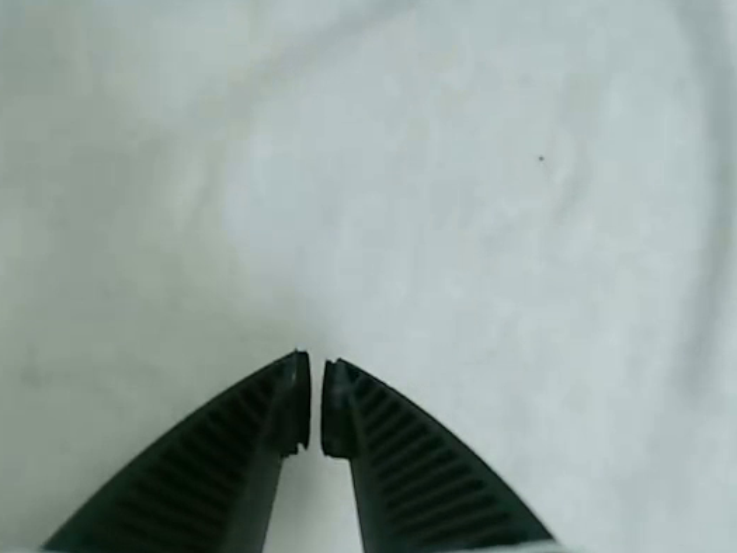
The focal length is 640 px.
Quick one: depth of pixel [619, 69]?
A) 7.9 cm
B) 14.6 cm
B

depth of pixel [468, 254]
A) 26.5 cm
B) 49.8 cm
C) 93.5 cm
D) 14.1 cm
D

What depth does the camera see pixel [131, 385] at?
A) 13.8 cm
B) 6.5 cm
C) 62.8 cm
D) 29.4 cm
A

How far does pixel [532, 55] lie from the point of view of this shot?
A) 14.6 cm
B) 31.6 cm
A

